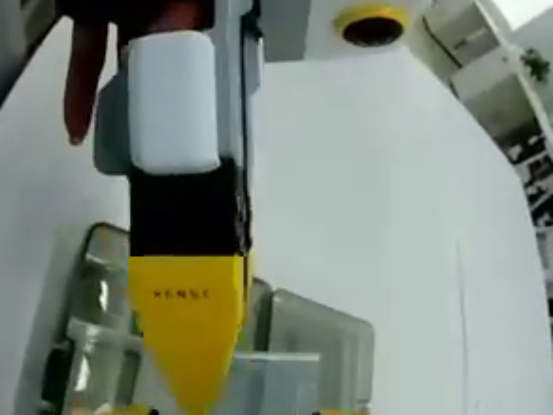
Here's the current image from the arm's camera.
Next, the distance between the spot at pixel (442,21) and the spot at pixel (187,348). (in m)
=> 4.865 m
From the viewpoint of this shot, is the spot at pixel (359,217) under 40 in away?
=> Yes
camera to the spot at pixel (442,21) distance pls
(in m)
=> 3.976 m
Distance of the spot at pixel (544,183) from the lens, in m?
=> 3.345 m
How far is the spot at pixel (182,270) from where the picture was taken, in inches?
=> 3.9 in
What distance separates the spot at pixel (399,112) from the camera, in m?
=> 0.593 m
